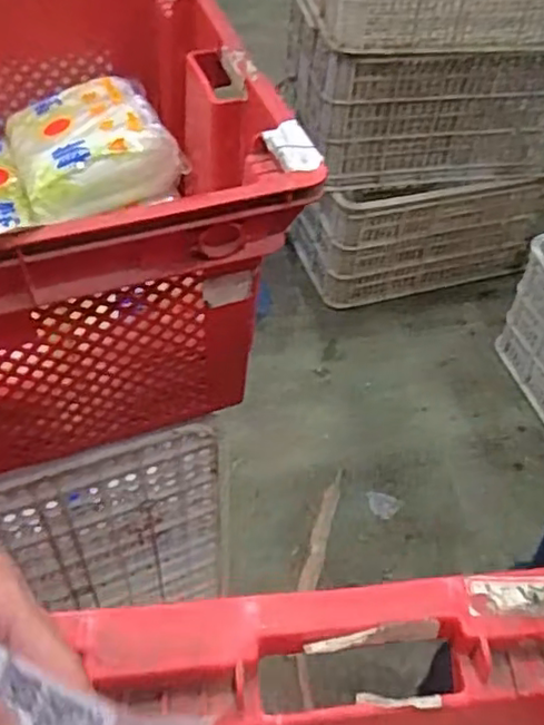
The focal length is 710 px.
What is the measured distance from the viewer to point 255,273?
2.012ft

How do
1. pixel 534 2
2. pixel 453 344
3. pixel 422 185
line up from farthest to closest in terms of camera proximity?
1. pixel 453 344
2. pixel 422 185
3. pixel 534 2

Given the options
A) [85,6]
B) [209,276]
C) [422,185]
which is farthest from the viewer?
[422,185]

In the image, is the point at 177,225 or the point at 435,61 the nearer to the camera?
the point at 177,225

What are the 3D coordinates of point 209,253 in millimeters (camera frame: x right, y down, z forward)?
(-50, -88, 566)

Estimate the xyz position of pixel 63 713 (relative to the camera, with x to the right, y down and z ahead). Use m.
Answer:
(-0.066, 0.111, 0.238)

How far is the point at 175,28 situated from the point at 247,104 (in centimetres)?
21.8

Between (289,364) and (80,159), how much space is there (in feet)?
2.997

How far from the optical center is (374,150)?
1.419 metres

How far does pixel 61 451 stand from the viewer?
0.734 meters

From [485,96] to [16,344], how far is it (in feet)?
3.648

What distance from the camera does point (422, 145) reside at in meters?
1.425

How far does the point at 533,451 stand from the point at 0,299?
1214 mm

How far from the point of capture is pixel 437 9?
123.3cm

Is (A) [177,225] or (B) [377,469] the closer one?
(A) [177,225]

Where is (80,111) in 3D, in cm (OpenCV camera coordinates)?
(-21.2, -27.7, 77.5)

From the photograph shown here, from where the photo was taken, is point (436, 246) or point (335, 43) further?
point (436, 246)

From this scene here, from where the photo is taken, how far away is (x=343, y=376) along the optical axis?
157.0cm

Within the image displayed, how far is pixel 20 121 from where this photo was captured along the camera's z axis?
2.578 feet

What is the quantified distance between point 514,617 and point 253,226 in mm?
339

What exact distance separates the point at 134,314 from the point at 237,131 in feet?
0.670

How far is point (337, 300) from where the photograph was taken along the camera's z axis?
5.489 feet

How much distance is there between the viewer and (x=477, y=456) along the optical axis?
1459 mm
